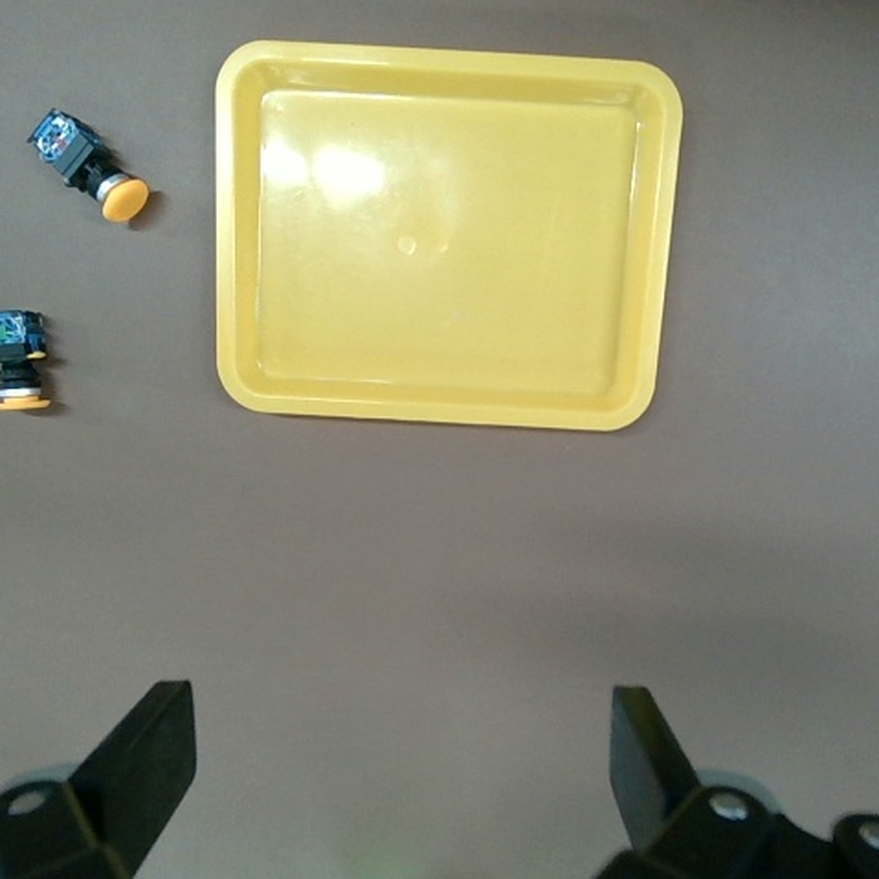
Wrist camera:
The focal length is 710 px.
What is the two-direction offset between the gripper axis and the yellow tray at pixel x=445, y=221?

right 0.2 in, then up 7.3 in

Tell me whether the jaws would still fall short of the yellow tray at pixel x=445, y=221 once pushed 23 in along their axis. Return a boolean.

false

